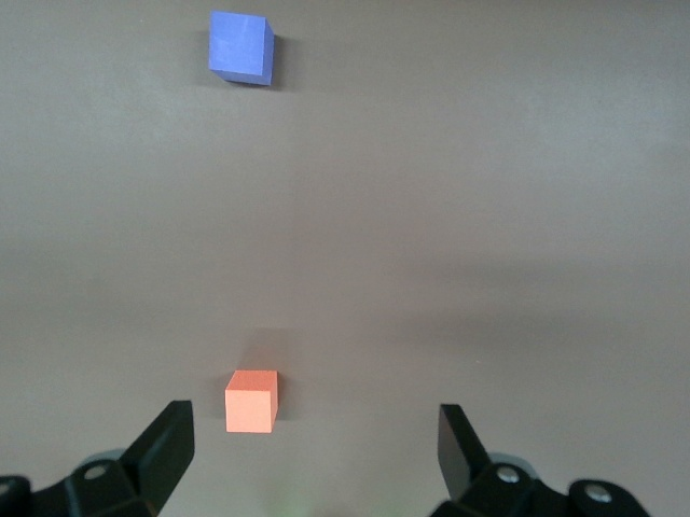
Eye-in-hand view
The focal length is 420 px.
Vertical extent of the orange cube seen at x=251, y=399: 6cm.
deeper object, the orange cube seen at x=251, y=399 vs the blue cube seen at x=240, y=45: The orange cube.
